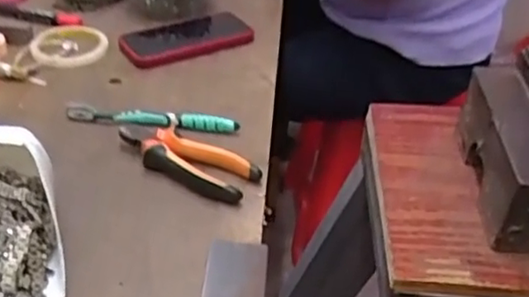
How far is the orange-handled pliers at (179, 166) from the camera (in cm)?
61.5
